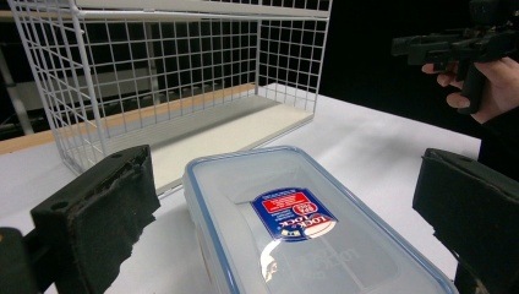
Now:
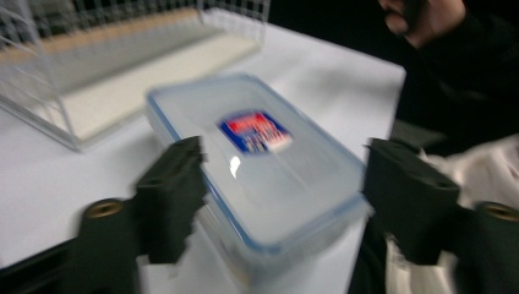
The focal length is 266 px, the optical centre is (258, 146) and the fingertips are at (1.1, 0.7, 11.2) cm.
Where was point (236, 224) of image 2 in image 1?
out of view
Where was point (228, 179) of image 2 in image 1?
[254, 275]
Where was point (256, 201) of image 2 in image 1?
out of view
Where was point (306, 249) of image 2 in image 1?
out of view
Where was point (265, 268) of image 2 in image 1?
out of view
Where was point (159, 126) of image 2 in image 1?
[192, 200]
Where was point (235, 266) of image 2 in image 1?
out of view
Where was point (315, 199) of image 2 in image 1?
out of view
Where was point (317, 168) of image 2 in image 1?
[367, 265]
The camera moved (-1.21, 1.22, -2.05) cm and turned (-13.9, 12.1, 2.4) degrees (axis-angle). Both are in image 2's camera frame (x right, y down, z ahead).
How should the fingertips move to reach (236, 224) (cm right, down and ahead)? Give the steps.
Same point in image 1: out of view, so can't triangulate
Estimated depth ≈ 14.7 cm
Right of the camera = (x - centre x) · depth / focal length = (236 - 258) · 14.7 / 266 = -1.2 cm
Down from the camera = (y - centre y) · depth / focal length = (224 - 146) · 14.7 / 266 = 4.3 cm
From the fingertips = (right, down, depth) - fingertips = (-1.2, 4.3, 14.7) - (1.1, 0.7, 11.2) = (-2.3, 3.6, 3.5) cm
Between the fingers? no
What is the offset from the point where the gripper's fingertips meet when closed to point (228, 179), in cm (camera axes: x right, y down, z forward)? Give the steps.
Same point in image 1: (254, 275)
Lens distortion: small
Without the rotation = (254, 275) rotated by (13.9, -12.1, -2.4) degrees = (203, 205)
Disparity in y = 205 - 179 = 26 px
Pixels from centre = 205 - 146 = 59 px
Depth = (focal length · move down - pixels from centre · move ahead) / disparity = (266 · 1.22 - 59 · (-2.05)) / 26 = (324.52 - (-120.95)) / 26 = 445.47 / 26 = 17.1 cm
Right of the camera = (x - centre x) · depth / focal length = (228 - 258) · 17.1 / 266 = -1.9 cm
Down from the camera = (y - centre y) · depth / focal length = (179 - 146) · 17.1 / 266 = 2.1 cm
From the fingertips = (right, down, depth) - fingertips = (-1.9, 2.1, 17.1) - (1.1, 0.7, 11.2) = (-3.0, 1.4, 5.9) cm
Between the fingers? no
